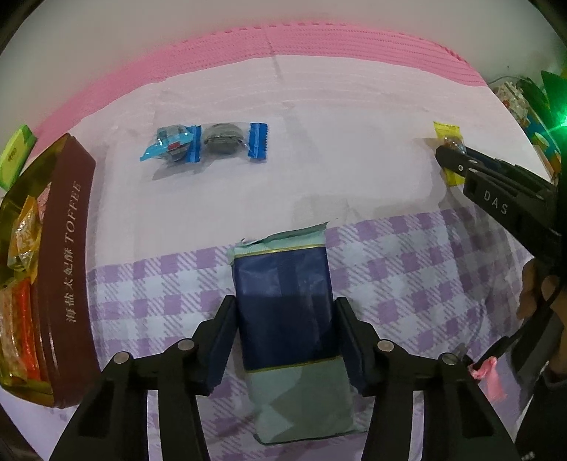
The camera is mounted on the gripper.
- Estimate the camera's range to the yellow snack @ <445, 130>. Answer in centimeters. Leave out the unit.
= 15.5
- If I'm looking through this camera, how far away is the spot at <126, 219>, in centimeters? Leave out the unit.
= 14.2
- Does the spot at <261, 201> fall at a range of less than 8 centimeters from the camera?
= no
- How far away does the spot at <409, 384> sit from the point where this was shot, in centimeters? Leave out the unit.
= 5.1
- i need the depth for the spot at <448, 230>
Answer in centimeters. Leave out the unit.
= 13.6
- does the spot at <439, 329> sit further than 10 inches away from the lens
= no
